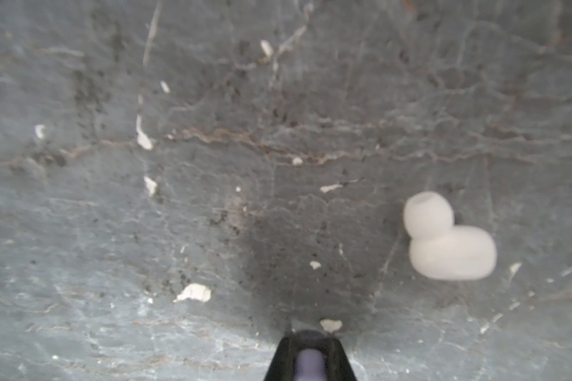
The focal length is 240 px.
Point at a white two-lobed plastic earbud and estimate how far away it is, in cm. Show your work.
Pixel: (452, 252)
Endpoints: (403, 212), (484, 277)
Apparent size = √((484 − 403)² + (277 − 212)²) = 104 px
True size ≈ 2.7 cm
Depth = focal length × true size / apparent size = 240 × 2.7 / 104 = 6.2 cm
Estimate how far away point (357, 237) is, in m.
0.076
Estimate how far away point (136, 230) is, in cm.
7.7
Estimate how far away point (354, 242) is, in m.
0.077
